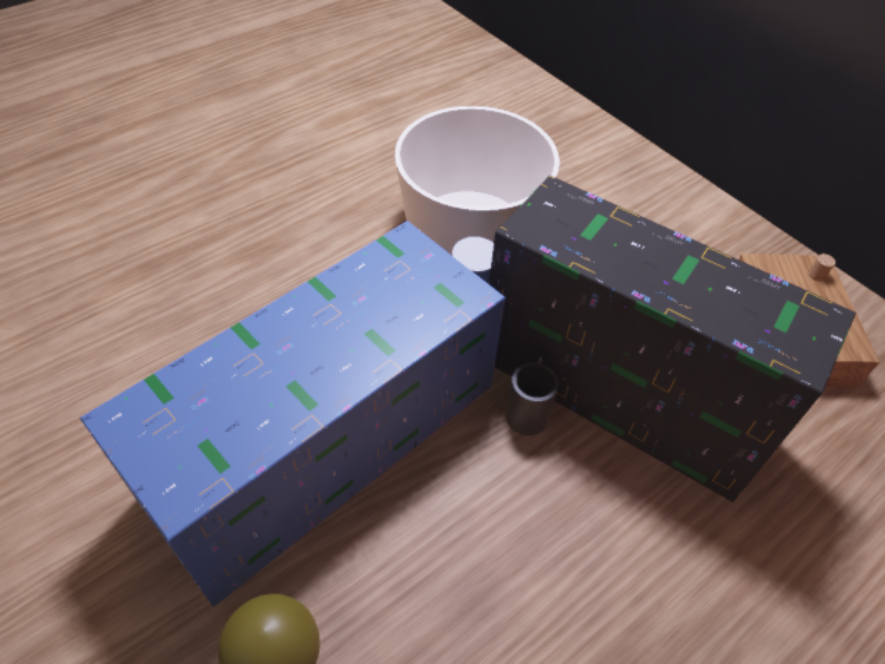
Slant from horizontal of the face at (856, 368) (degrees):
89
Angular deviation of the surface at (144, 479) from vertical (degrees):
90
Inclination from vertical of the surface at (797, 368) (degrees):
90
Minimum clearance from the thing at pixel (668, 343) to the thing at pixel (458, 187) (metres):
0.030
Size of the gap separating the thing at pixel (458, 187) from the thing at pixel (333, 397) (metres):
0.049
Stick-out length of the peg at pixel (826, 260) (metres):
0.018
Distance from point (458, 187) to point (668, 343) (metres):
0.321
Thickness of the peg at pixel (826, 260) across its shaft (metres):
0.014
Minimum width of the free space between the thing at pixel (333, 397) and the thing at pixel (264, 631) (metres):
0.024
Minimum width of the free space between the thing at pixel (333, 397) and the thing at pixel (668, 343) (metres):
0.013
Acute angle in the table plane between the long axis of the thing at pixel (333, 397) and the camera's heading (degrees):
44
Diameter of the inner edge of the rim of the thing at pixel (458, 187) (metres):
0.130
